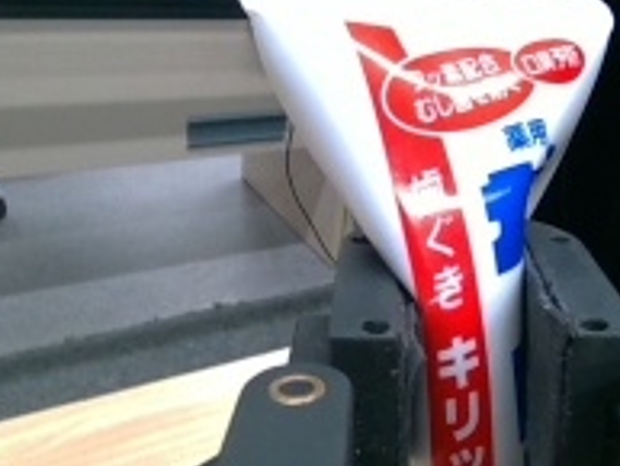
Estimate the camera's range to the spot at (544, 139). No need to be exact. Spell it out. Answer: Nine centimetres
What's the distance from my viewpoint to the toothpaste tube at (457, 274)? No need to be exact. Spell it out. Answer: Nine centimetres
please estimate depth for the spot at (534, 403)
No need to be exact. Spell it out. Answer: Nine centimetres
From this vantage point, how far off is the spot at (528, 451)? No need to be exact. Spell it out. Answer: Nine centimetres
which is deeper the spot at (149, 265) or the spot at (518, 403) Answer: The spot at (149, 265)
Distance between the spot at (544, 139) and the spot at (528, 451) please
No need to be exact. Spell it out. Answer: Four centimetres
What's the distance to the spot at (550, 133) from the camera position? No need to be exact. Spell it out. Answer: Nine centimetres
